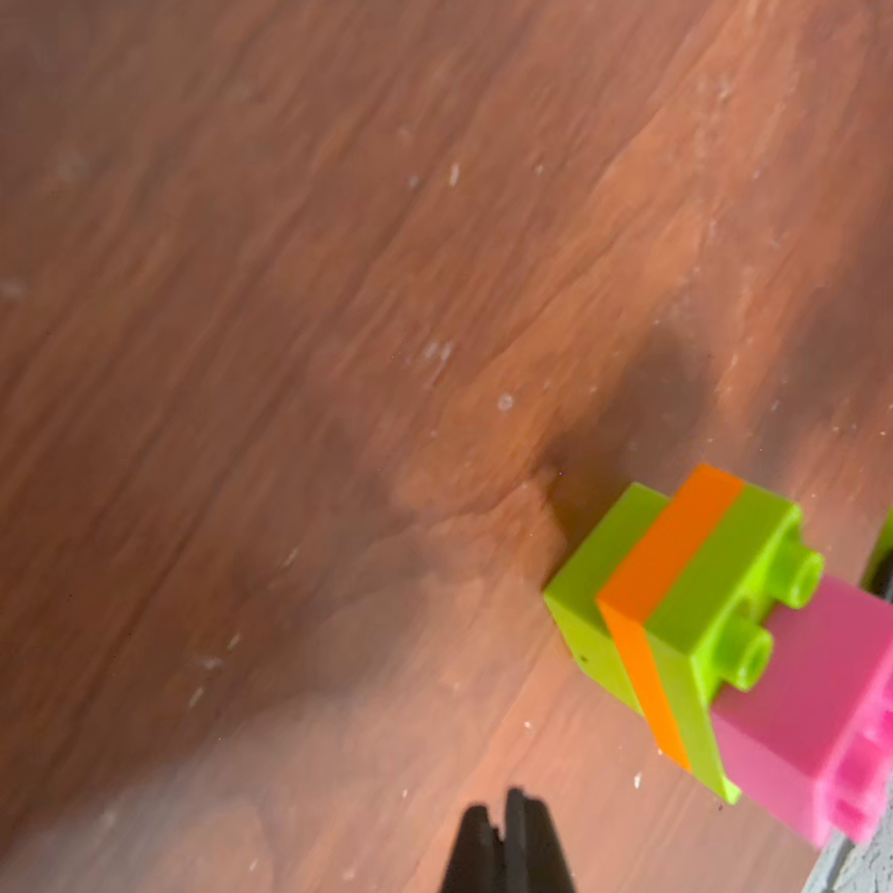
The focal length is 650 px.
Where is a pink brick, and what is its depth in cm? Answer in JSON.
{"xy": [815, 735], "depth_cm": 11.1}
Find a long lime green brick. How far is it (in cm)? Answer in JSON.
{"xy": [750, 566], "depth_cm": 11.6}
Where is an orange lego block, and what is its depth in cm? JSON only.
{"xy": [648, 570], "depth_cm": 12.1}
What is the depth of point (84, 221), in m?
0.063
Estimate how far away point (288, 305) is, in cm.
7.9
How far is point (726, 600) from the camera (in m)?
0.114
